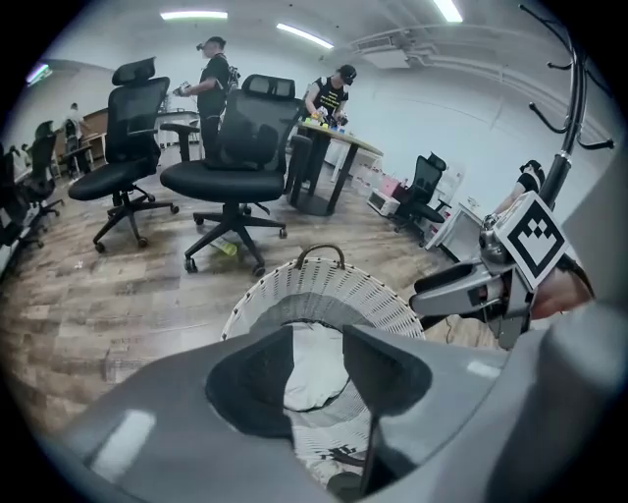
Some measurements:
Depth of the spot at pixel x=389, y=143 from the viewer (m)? 2.29
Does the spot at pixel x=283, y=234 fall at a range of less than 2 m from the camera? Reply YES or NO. YES.
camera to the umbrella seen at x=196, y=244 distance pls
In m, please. Not found.
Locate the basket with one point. x=325, y=286
